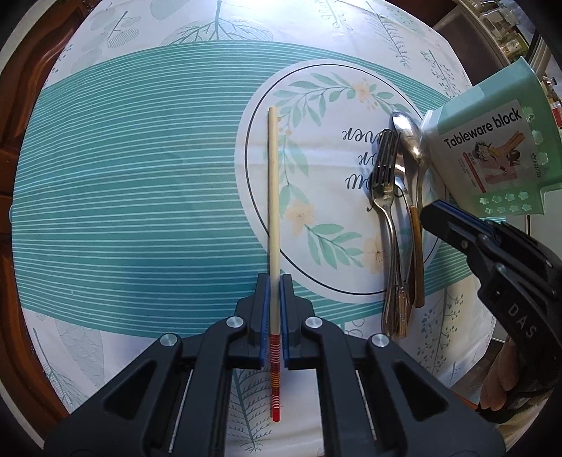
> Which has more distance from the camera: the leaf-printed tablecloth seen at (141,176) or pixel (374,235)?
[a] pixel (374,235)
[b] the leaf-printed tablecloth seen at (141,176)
a
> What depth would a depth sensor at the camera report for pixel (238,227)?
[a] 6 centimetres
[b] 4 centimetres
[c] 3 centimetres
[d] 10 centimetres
d
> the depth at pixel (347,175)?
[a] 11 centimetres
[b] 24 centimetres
a
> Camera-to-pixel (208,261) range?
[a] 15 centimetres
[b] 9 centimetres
b
